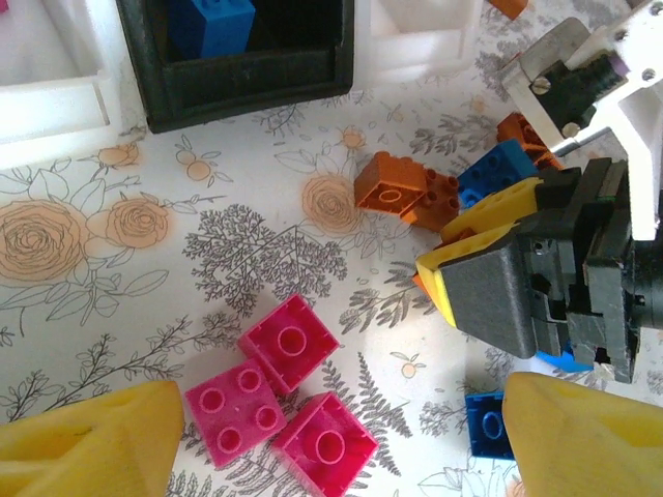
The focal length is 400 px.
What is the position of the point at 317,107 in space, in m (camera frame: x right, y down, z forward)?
(-0.012, -0.094, 0.266)

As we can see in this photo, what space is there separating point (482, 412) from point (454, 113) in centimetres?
22.3

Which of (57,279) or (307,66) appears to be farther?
(307,66)

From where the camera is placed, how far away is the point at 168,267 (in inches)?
7.48

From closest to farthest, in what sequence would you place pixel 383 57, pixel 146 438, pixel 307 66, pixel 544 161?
pixel 146 438, pixel 307 66, pixel 383 57, pixel 544 161

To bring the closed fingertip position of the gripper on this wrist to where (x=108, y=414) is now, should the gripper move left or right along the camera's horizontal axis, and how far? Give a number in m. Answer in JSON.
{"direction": "left", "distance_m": 0.044}

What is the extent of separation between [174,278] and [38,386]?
0.066m

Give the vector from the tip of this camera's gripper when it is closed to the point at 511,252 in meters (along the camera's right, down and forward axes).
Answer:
(0.067, -0.033, 0.063)

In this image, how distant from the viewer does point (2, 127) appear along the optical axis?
0.489 ft

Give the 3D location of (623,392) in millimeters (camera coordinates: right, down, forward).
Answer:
(200, 100, 277)

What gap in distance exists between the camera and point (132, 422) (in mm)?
74

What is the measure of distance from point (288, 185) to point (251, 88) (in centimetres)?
5.6

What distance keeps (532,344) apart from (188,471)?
0.155 meters

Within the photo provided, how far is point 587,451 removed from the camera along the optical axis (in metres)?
0.064

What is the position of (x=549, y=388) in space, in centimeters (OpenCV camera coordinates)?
(4.3, 2.8, 8.0)

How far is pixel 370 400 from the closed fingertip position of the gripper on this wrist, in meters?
0.119

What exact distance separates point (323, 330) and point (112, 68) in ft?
0.460

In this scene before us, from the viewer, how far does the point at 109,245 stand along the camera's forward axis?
0.601 ft

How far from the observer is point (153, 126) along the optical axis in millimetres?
181

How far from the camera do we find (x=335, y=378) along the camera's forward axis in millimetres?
201

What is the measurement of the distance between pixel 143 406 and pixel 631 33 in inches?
6.48

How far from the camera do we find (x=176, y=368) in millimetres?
175

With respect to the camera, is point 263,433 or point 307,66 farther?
point 307,66

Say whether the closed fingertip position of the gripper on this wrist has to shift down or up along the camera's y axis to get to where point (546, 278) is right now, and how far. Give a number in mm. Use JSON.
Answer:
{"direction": "up", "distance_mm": 23}

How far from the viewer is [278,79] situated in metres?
0.211

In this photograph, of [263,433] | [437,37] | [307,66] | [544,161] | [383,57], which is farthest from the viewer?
[544,161]

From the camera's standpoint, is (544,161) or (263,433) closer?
(263,433)
